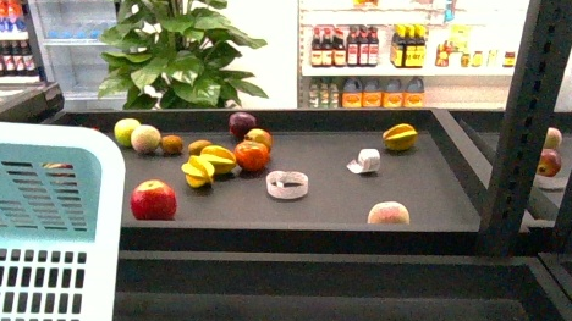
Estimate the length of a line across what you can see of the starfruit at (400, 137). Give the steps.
Actual size ≈ 8.7 cm
Edge pixels: (385, 145), (415, 130)
Size in pixels = √((415 − 385)² + (145 − 130)²) = 34 px
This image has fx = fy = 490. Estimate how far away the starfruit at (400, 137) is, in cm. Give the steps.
Depth = focal length × actual size ÷ size in pixels = 490 × 8.7 ÷ 34 = 125.4 cm
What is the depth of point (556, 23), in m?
0.616
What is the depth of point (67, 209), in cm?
43.9
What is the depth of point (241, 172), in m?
1.232
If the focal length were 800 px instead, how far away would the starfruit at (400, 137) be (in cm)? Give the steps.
Depth = focal length × actual size ÷ size in pixels = 800 × 8.7 ÷ 34 = 204.7 cm
